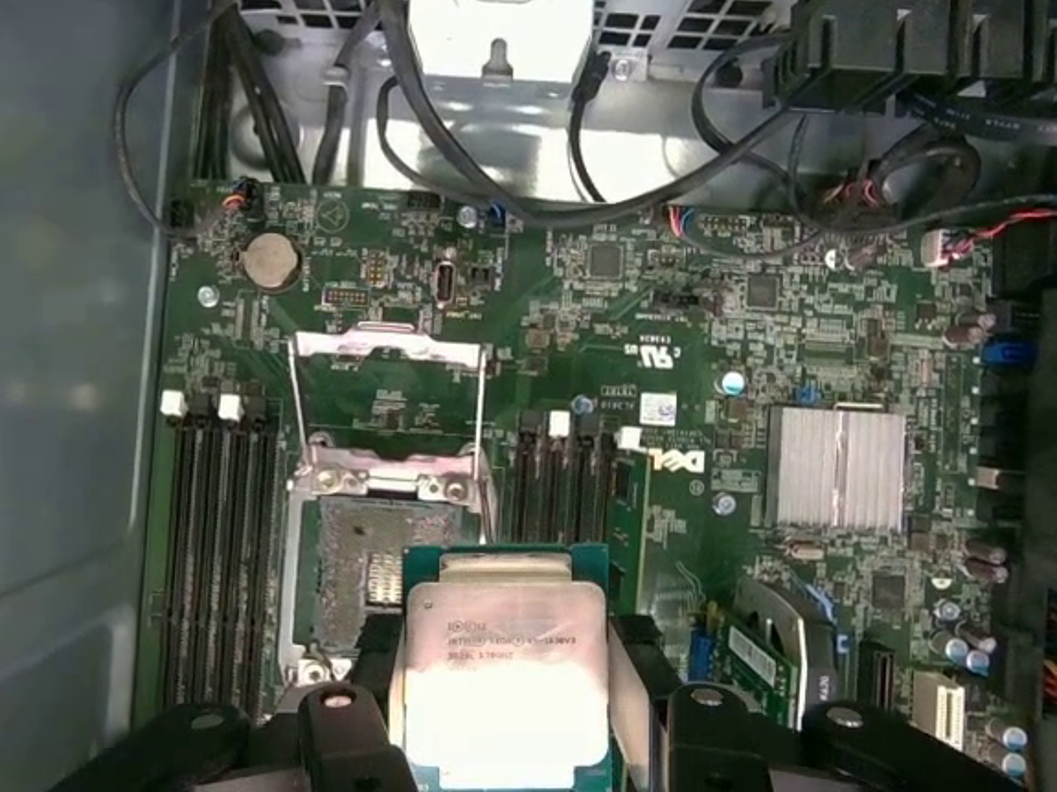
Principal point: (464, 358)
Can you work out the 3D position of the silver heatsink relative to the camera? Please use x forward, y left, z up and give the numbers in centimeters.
(25.4, -13.1, -3.8)
